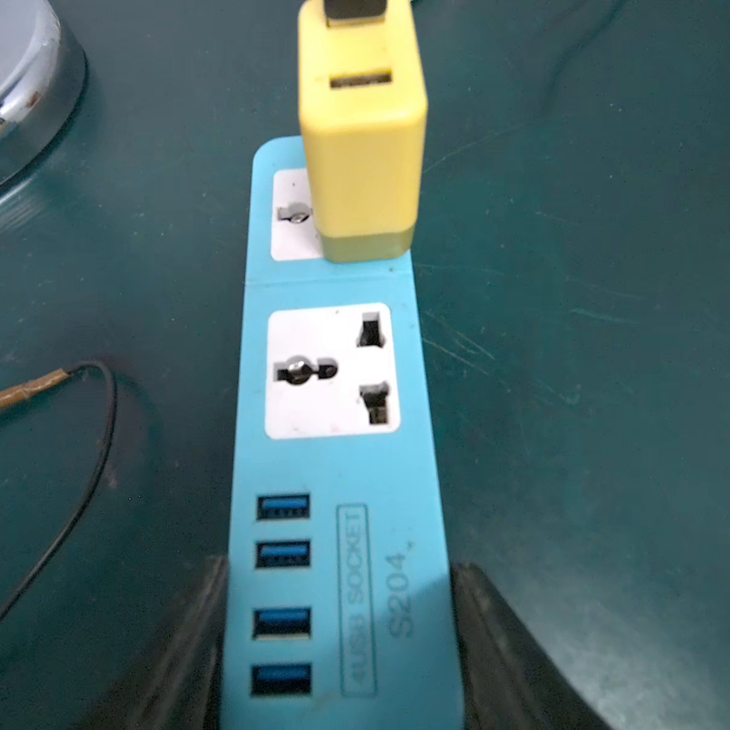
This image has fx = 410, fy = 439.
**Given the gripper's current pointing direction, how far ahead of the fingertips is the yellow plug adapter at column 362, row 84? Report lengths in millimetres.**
About 29 mm along the axis.

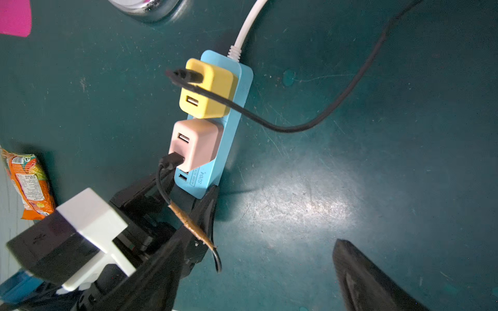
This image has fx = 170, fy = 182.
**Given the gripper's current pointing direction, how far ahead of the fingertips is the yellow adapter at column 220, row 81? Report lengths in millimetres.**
About 99 mm along the axis.

